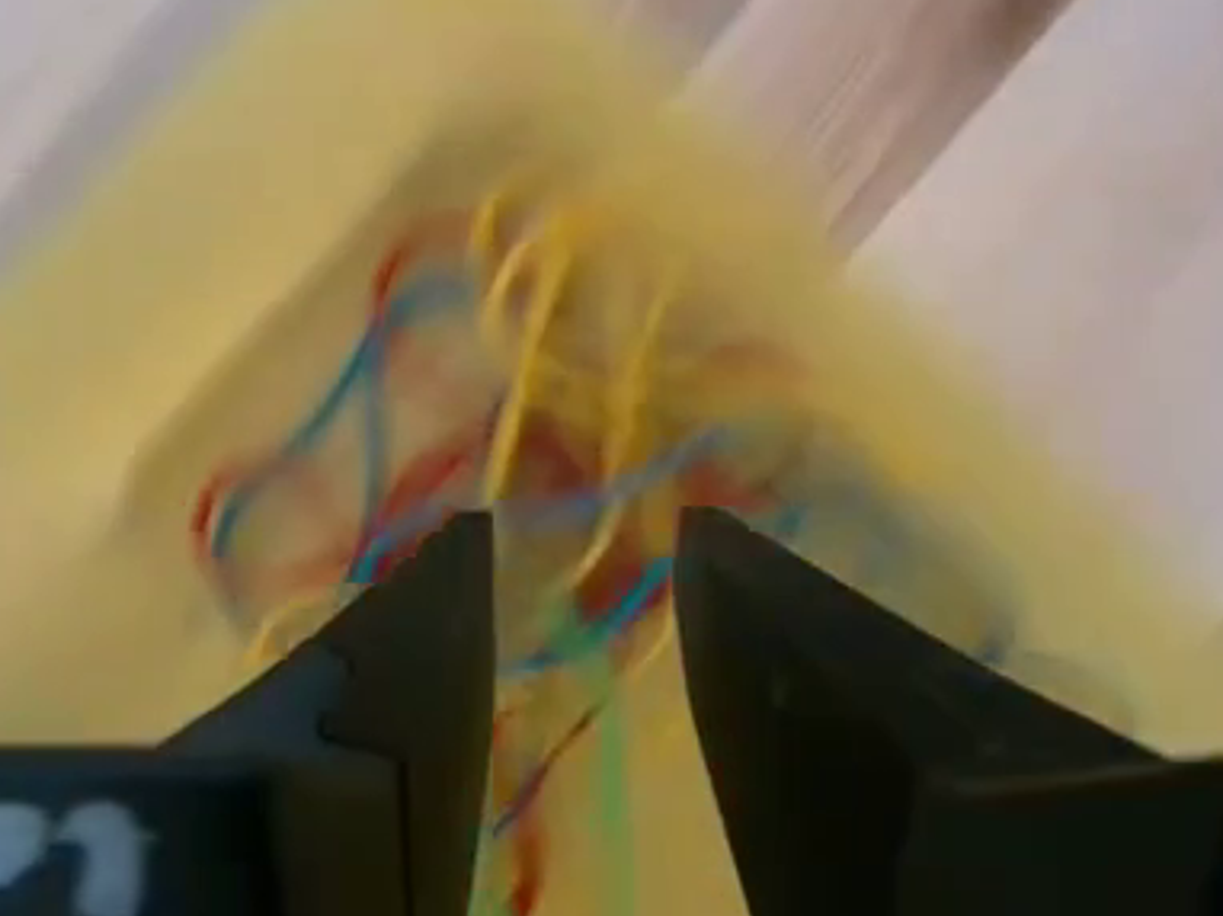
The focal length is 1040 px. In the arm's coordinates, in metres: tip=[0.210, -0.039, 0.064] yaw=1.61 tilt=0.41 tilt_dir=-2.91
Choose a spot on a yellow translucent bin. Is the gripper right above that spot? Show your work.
Yellow translucent bin: pixel (14, 590)
Spot straight below the gripper: (593, 501)
Error right in the image: about -0.114 m
Error up in the image: about -0.019 m
Image right, in the arm's axes = (cos(yaw), sin(yaw)) = (cos(1.61), sin(1.61)) = (-0.039, 0.999)
Image up, in the arm's axes = (-sin(yaw), cos(yaw)) = (-0.999, -0.039)
Move = error right * image right + error up * image up = -0.114 * (-0.039, 0.999) + (-0.019) * (-0.999, -0.039) = (0.023, -0.113) m
Target = tip + move = (0.210, -0.039) + (0.023, -0.113) = (0.233, -0.152) m
Length of the move = sqrt(0.023^2 + (-0.113)^2) = 0.115 m
Lined up (within 0.02 m)? 0.115 >= 0.02, so no
